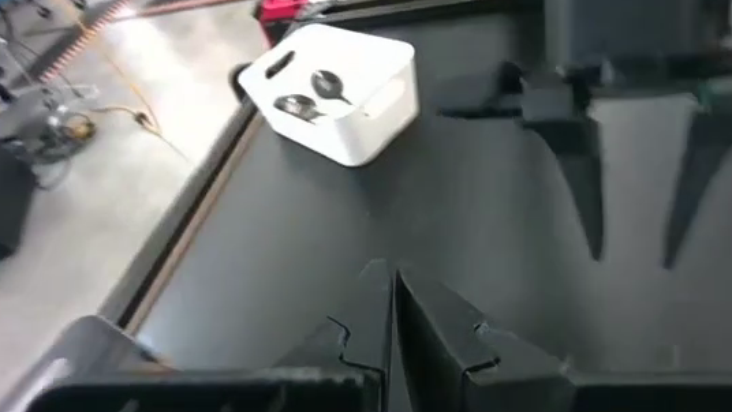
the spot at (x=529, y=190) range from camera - 17 inches.
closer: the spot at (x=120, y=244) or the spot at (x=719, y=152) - The spot at (x=719, y=152).
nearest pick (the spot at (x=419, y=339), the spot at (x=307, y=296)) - The spot at (x=419, y=339).
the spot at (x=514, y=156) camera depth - 18 inches.
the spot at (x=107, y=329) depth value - 14 inches.
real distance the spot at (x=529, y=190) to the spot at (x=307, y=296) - 9 inches.
